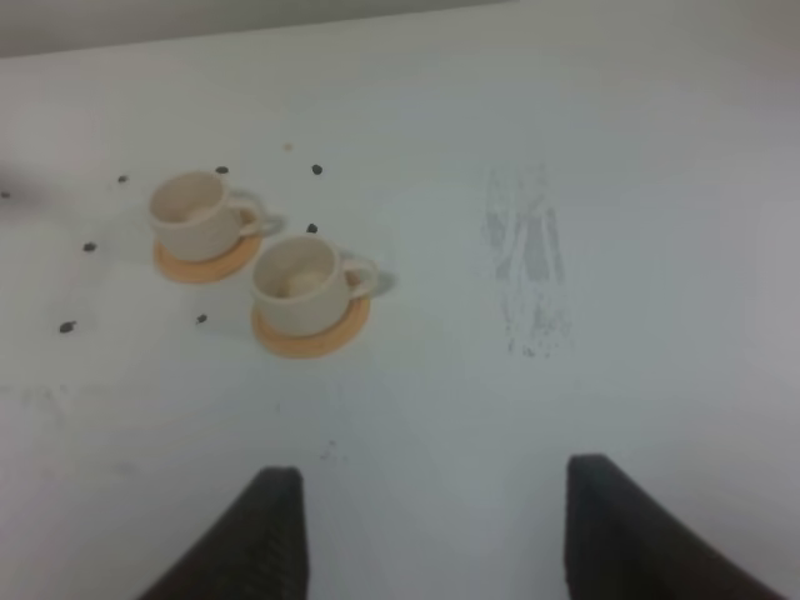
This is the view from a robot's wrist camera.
the white teacup at 298,296 → the beige saucer at 206,271 length: 106 millimetres
the beige saucer at 206,271/the white teacup at 298,296 farther from lens: The beige saucer
the white teacup at 298,296 grasp width: 59 millimetres
